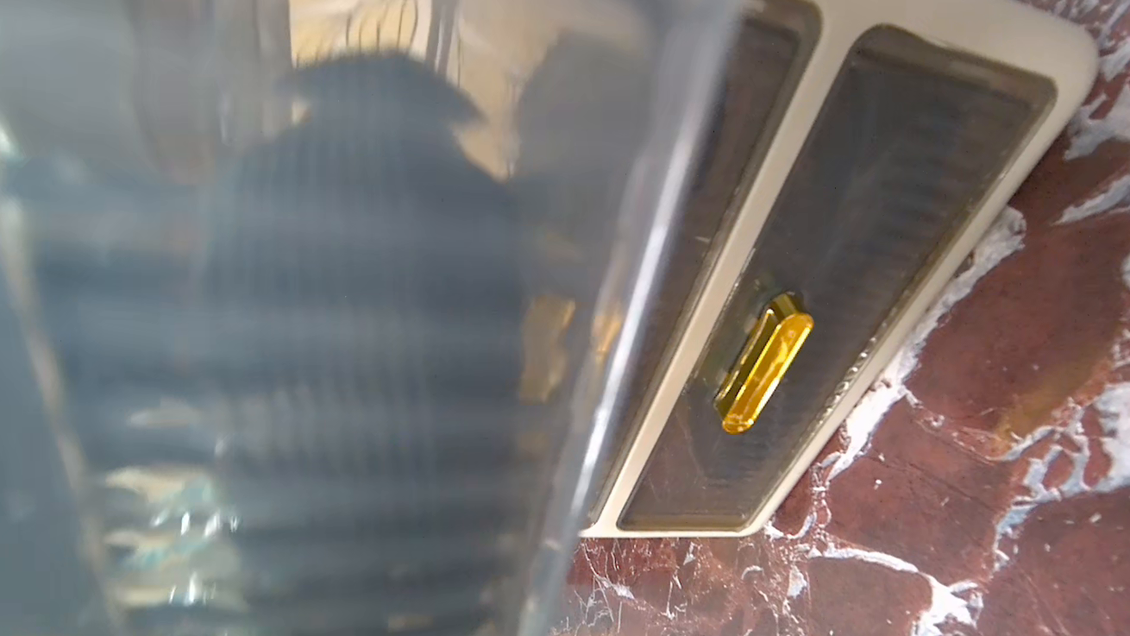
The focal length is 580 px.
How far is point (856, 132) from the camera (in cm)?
15.6
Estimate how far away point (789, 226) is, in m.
0.169
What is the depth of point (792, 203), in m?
0.165
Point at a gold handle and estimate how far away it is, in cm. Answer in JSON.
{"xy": [784, 325], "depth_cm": 18.2}
